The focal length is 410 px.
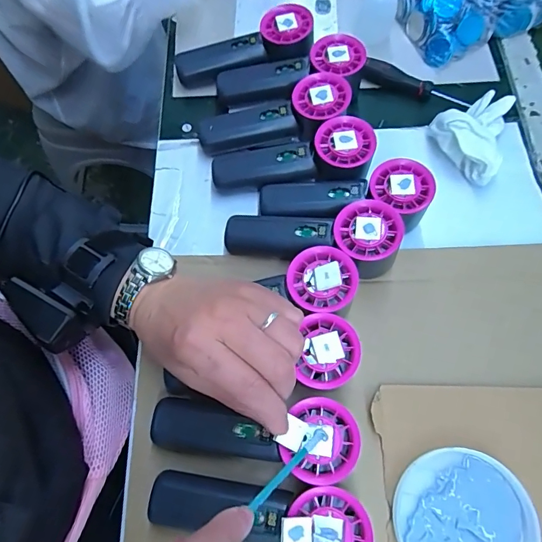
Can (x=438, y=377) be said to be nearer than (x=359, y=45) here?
Yes

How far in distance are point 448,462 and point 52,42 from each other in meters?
0.625

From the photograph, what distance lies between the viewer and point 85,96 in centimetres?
65.4

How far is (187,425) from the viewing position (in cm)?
31.5

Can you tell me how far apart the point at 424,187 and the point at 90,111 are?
556 mm

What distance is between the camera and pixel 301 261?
34.6cm

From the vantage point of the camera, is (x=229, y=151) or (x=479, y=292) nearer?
(x=479, y=292)

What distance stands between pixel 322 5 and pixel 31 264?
18.58 inches

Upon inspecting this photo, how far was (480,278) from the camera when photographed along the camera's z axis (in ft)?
1.270

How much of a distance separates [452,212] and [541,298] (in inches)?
4.39

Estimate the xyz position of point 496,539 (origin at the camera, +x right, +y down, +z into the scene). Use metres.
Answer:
(0.167, 0.199, 0.308)

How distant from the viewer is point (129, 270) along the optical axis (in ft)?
1.016

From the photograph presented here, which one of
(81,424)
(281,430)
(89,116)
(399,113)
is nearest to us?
(281,430)

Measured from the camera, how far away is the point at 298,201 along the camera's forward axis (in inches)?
15.34

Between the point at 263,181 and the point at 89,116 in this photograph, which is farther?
the point at 89,116

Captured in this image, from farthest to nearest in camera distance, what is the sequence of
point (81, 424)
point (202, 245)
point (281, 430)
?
1. point (202, 245)
2. point (81, 424)
3. point (281, 430)

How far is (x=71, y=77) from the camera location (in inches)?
25.01

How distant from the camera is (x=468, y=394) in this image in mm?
349

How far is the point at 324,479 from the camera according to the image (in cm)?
28.4

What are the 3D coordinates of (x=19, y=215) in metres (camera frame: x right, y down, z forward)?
(-0.197, -0.044, 0.324)

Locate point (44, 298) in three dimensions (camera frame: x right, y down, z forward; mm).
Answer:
(-173, 21, 316)

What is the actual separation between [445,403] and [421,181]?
0.193 metres

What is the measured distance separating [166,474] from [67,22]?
18.23 inches
